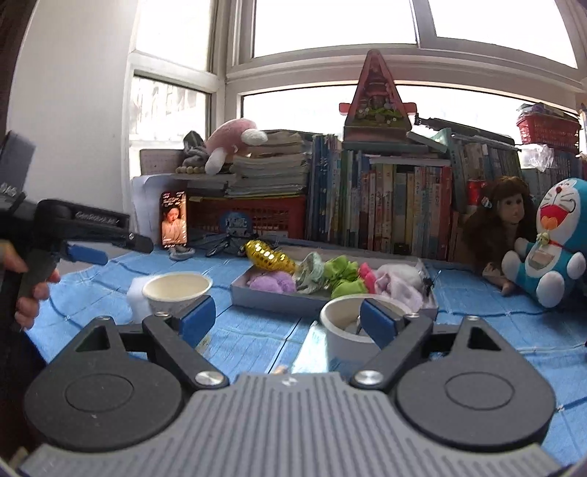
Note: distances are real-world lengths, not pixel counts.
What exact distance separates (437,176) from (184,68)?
0.821 m

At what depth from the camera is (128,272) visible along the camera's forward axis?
0.508 m

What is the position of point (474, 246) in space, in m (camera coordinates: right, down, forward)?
(0.406, 0.030, 0.503)

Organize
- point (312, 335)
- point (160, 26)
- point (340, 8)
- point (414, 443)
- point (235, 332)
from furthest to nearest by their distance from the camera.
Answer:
point (340, 8), point (160, 26), point (235, 332), point (312, 335), point (414, 443)

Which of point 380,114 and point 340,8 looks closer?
point 380,114

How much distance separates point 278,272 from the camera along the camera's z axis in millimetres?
446

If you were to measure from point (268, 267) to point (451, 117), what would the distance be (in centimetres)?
73.1

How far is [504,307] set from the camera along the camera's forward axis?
0.345 meters

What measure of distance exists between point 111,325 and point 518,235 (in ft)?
2.156

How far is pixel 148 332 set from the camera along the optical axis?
7.6 cm

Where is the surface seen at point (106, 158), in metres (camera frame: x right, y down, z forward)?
(-0.433, -0.177, 0.521)

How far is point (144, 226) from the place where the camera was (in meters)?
0.674

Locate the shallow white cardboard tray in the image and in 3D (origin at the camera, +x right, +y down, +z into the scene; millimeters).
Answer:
[272,299], at (-26, 95, 384)

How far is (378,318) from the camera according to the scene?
10.5 centimetres

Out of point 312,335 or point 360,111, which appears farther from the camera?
point 360,111

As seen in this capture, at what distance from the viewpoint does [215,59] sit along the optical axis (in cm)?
86.0

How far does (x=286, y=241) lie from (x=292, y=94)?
0.548 meters

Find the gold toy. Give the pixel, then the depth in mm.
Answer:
[270,257], 448 mm

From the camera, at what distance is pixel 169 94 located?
72.8 centimetres
